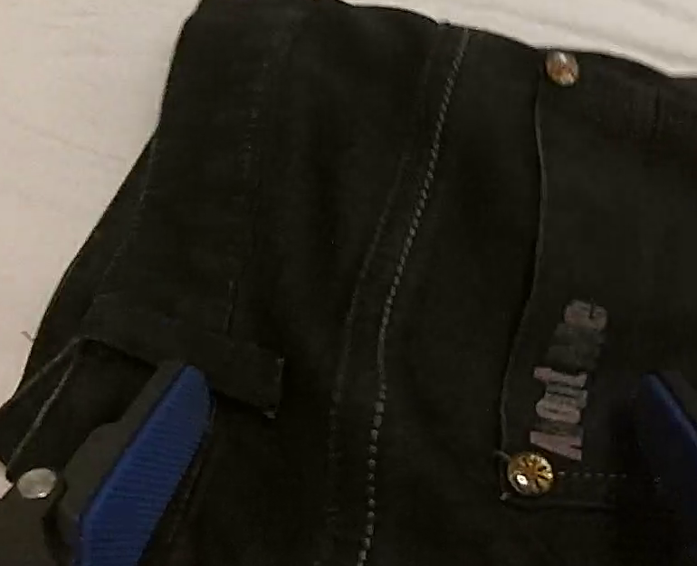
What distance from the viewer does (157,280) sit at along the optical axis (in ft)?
0.432

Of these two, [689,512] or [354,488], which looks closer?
[689,512]

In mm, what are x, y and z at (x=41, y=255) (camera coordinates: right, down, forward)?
(-88, -5, 140)

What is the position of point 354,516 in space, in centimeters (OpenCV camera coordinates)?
(0.0, 4.9, 11.0)

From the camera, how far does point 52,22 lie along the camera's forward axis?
0.634ft

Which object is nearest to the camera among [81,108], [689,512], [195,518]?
[689,512]

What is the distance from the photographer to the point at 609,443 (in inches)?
4.47

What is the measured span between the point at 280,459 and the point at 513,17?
0.195 meters

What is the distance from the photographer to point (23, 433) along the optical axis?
0.373ft

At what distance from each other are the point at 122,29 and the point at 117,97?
0.042m

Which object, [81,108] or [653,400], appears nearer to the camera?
[653,400]

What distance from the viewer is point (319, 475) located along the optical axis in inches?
4.48

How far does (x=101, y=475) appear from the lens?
0.259 ft

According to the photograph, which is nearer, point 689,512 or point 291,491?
point 689,512

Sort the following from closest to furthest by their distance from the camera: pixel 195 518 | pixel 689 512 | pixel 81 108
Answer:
pixel 689 512, pixel 195 518, pixel 81 108

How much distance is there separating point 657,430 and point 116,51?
21.0cm

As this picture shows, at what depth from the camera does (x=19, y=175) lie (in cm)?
15.4

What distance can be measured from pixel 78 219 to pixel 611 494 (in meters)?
0.155

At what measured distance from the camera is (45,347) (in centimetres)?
12.5

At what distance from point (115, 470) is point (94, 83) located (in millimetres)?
146

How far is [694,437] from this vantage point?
0.279 ft

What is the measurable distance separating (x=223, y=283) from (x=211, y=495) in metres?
0.050

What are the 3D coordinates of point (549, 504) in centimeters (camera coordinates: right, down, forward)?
(4.2, 4.9, 10.8)
